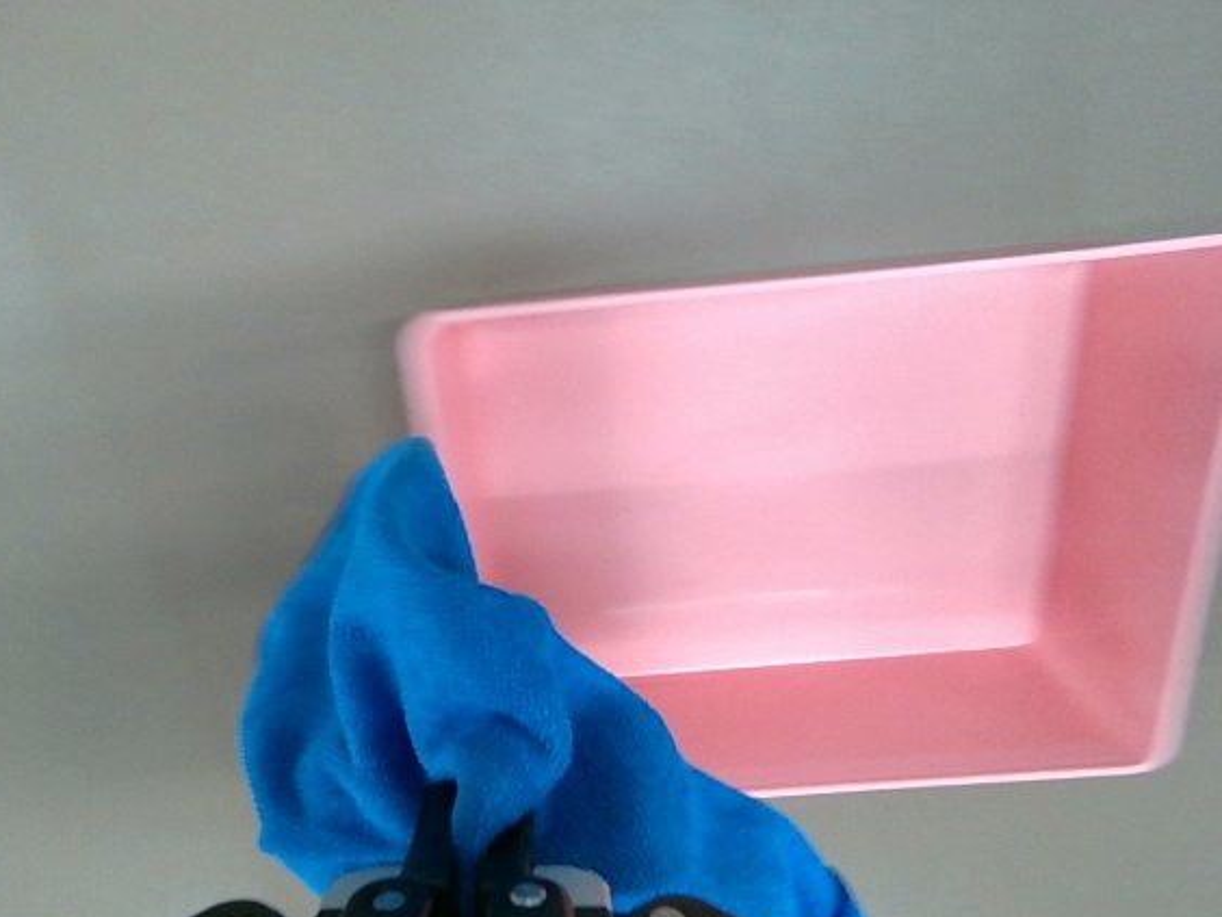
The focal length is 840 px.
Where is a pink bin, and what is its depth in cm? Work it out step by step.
Location: (882, 521)
Opposite edges: (809, 277), (858, 787)
Size in pixels = √((858 - 809)² + (787 - 277)²) = 512 px
Actual size ≈ 24.7 cm
Depth = focal length × actual size / size in pixels = 840 × 24.7 / 512 = 40.5 cm
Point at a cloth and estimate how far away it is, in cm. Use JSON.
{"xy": [406, 677], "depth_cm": 15.2}
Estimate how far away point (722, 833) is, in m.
0.163
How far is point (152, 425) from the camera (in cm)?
44.3
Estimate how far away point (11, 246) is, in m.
0.410
